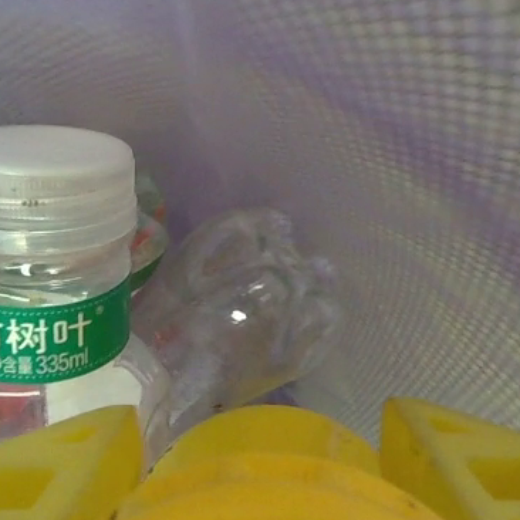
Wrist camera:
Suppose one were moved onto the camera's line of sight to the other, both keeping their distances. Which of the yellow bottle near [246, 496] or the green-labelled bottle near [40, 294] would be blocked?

The green-labelled bottle.

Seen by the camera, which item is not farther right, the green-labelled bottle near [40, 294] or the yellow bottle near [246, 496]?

The green-labelled bottle.

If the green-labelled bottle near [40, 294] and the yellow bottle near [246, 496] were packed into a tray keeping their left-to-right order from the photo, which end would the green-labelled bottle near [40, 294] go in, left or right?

Left.

